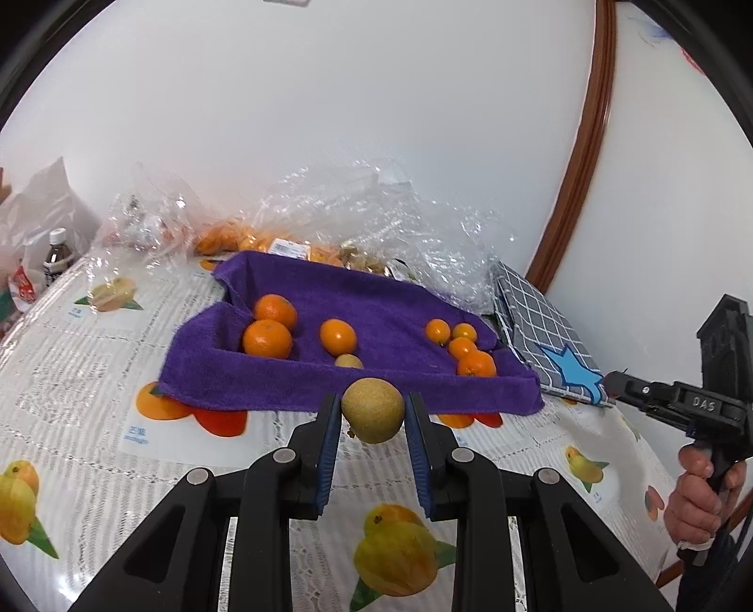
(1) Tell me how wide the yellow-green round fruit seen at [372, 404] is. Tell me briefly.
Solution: About 2.4 cm across.
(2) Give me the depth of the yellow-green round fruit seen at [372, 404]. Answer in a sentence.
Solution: It's 11.1 cm away.
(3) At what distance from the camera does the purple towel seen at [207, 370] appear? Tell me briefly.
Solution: Around 17.0 cm.
